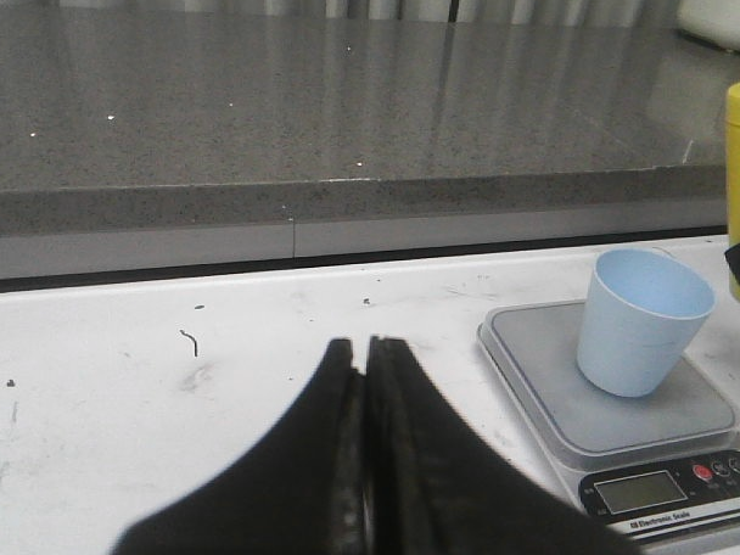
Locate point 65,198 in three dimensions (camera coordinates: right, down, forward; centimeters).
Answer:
(-24.5, -6.3, 48.2)

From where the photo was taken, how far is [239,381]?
45.5cm

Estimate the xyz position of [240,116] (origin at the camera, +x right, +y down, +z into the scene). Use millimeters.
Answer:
(-139, -173, 634)

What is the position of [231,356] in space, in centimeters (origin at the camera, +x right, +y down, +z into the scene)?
(-10.9, 6.2, 47.7)

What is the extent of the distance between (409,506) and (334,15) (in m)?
1.11

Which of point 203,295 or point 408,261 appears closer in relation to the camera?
point 203,295

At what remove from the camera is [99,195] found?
1.595ft

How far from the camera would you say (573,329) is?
47.9 centimetres

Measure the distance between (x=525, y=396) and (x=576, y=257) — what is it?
0.26m

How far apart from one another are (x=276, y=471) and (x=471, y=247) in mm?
571

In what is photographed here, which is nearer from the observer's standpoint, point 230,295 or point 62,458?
point 62,458

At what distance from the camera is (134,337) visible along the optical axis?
48.4cm

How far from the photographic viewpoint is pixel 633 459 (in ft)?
1.29

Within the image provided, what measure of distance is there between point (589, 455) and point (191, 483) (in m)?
0.25

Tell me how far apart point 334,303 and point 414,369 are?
43.5 cm

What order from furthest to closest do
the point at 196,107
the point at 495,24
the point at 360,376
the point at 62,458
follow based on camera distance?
1. the point at 495,24
2. the point at 196,107
3. the point at 62,458
4. the point at 360,376

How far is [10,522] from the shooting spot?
35.2 cm

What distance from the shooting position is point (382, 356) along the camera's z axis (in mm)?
114

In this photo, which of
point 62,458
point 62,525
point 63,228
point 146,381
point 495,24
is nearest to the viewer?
point 62,525

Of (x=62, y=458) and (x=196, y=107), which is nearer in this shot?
(x=62, y=458)

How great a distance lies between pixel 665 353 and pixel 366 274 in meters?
0.28

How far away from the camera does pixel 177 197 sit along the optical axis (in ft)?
1.65

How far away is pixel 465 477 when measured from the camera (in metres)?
0.07
